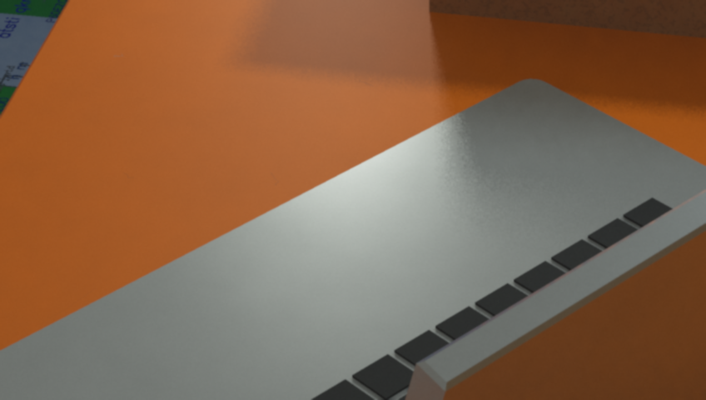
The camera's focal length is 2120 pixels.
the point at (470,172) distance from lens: 79 centimetres
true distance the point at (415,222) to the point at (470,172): 4 centimetres
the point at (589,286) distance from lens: 41 centimetres
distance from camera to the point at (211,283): 73 centimetres
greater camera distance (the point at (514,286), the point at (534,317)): the point at (514,286)
